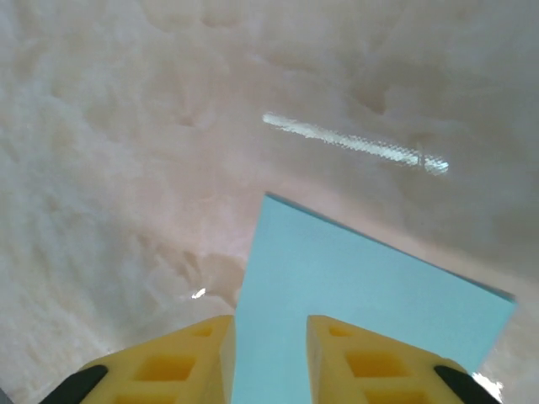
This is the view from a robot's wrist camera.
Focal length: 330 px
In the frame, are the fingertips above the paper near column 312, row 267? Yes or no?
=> No
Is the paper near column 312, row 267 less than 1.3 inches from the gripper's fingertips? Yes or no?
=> No
